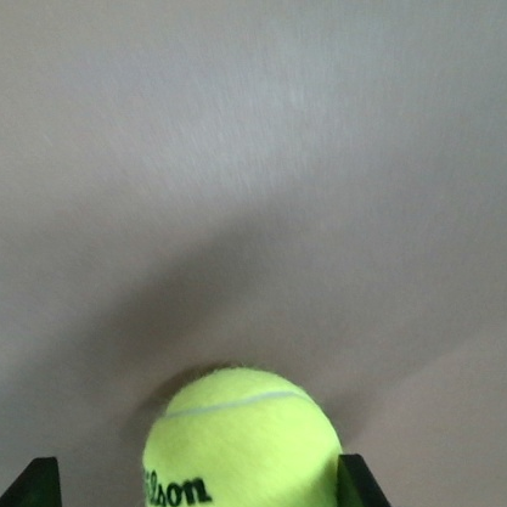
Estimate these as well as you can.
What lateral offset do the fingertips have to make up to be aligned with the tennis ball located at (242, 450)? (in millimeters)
right 14 mm
